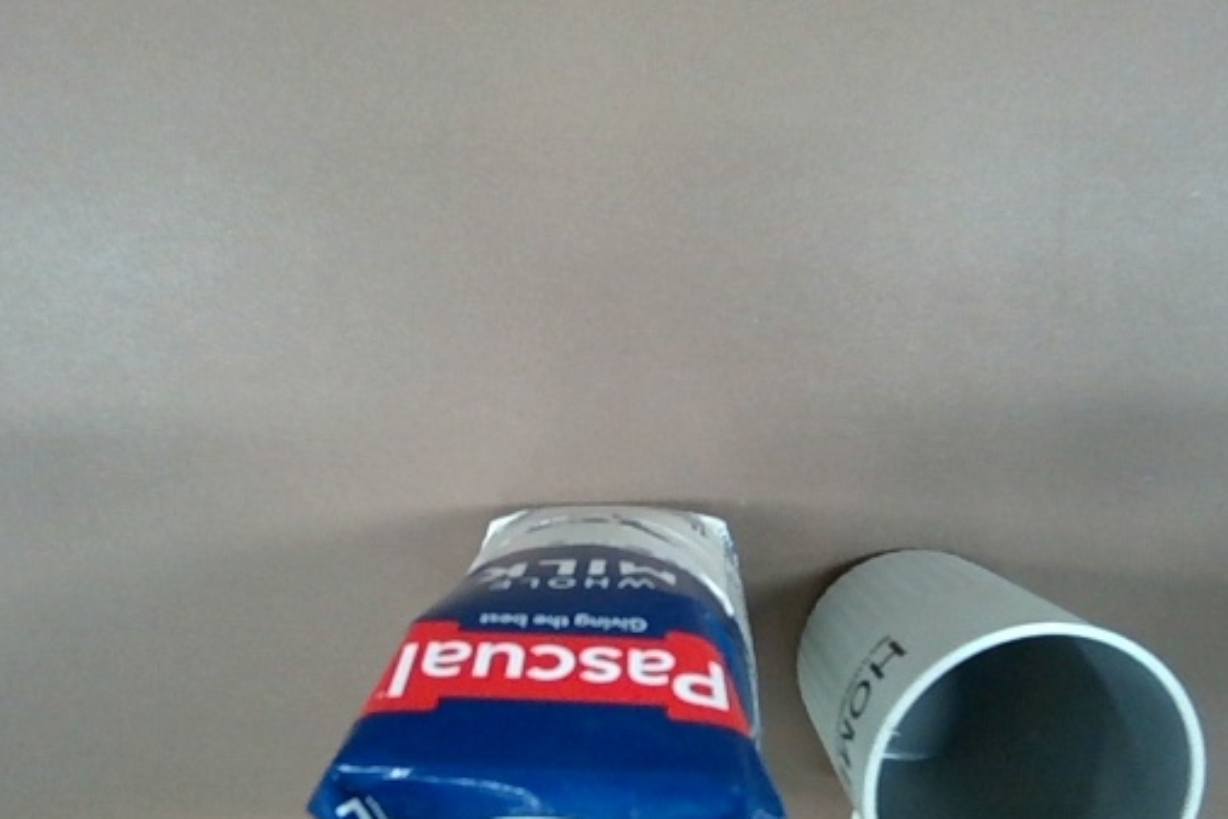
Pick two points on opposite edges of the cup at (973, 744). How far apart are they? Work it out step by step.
True size ≈ 8.1 cm
Endpoints: (844, 784), (1178, 683)
Apparent size = sqrt((1178 - 844)^2 + (784 - 683)^2) = 349 px
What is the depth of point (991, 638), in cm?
21.7
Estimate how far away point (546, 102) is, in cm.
28.2
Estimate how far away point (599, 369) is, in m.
0.297
